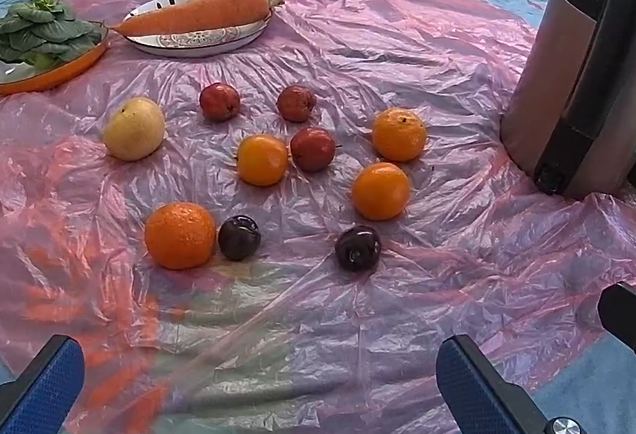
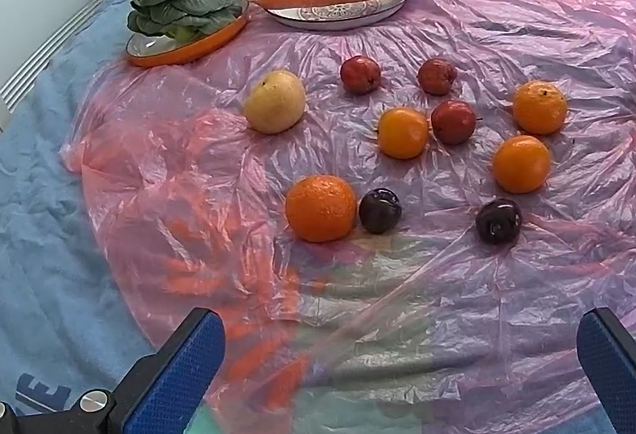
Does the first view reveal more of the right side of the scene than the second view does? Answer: yes
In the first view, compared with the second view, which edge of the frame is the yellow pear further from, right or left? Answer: right
